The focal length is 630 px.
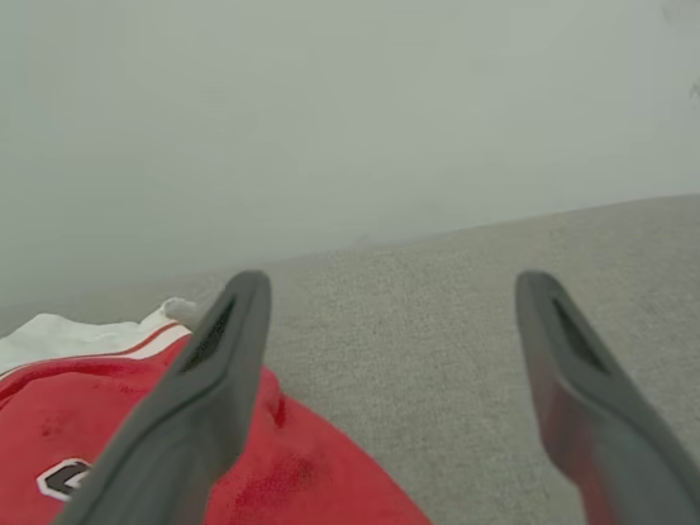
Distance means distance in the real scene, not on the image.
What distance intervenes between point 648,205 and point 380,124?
0.811 feet

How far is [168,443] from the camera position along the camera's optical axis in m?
0.078

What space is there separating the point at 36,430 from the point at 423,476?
5.89 inches

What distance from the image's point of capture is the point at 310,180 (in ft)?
1.949

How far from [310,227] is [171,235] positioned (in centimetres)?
13.8

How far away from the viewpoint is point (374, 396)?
28.0cm

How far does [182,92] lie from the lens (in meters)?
0.553

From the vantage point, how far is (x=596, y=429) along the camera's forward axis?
75 mm

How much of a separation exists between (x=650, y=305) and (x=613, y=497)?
10.58 inches

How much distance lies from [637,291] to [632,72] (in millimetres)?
310

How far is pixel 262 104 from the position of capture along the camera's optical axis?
1.834 feet

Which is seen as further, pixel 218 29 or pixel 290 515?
pixel 218 29

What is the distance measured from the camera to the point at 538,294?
96 millimetres

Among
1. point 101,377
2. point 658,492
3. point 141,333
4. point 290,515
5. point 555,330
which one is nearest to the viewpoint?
point 658,492

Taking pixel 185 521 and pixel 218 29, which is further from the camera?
pixel 218 29

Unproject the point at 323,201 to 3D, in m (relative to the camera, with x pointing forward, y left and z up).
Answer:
(0.604, 0.025, 0.060)

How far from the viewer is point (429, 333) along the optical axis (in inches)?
12.43

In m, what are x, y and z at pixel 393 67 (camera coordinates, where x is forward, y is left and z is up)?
(0.544, -0.038, 0.173)

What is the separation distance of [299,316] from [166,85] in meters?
0.304

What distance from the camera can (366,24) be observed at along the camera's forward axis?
526 millimetres

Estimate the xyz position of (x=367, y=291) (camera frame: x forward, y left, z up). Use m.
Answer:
(0.367, -0.011, -0.017)

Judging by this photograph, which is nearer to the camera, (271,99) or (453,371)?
(453,371)

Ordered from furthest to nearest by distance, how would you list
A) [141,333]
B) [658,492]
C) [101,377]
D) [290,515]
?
[141,333] → [101,377] → [290,515] → [658,492]
